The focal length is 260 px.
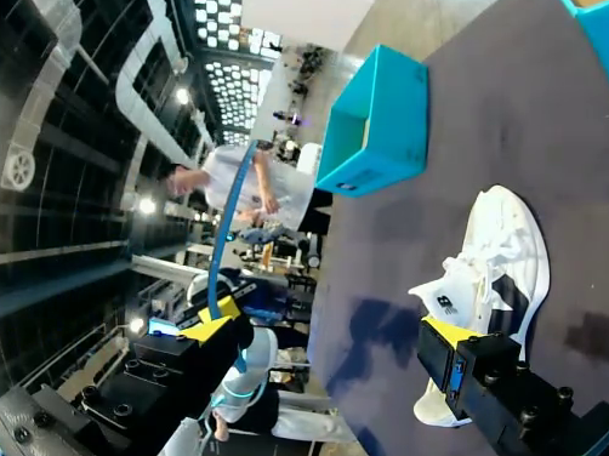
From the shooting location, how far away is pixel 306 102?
613.0 centimetres

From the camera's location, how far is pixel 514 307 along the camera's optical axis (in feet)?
0.598

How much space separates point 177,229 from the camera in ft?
21.604

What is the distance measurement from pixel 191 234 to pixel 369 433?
7075 mm

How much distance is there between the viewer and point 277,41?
4952 mm

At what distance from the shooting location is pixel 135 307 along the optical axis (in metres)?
5.377

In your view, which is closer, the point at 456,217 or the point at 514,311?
the point at 514,311

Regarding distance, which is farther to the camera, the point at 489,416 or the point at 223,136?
the point at 223,136

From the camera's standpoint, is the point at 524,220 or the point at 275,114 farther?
the point at 275,114

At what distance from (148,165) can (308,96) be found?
446.2cm

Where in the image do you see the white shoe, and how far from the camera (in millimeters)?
(489, 271), 200 millimeters

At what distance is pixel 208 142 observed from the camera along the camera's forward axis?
6.879 meters

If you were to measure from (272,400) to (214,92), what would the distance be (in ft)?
23.909

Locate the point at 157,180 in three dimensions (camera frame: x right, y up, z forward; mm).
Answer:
(-3847, 1225, 5765)

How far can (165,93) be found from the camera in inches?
195.73

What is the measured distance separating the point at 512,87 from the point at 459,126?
136mm

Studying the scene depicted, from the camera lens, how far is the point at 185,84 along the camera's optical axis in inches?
213.96

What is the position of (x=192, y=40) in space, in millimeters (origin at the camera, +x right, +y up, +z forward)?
(-3001, 4728, 4754)
